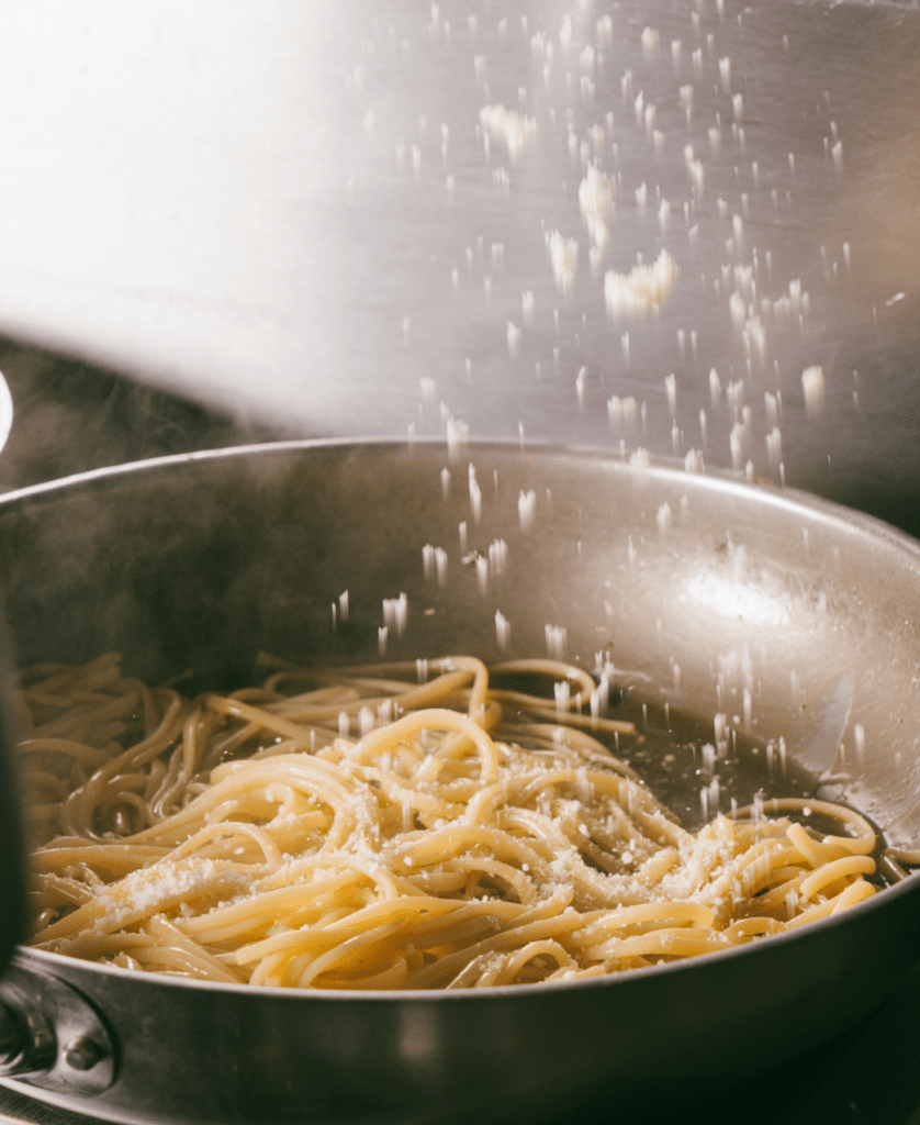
Let me know the depth of the point at <907, 647>. Tell me briefly. Answer: Somewhere near 458 millimeters.
Which is the closer of the two, the point at <677, 374> or the point at <699, 656>? Tell me briefly. Answer: That's the point at <699, 656>.
How far does the cooked pasta at pixel <388, 832> lie from the point of view of this shot? Tell me briefly. Answer: About 444 millimeters from the camera.
Tell me the distance from the viewpoint to the point at <256, 33>. Tell me briefly. Answer: Looks like 662 millimeters.
How far do you reckon the point at <677, 374> is from the cooked pasta at pixel <388, 832>? Tell me briefly. Answer: 219 millimeters or so.
how far the point at <907, 647> from the point at <256, 33>
Tell me briefly. Answer: They're about 366 millimeters apart.
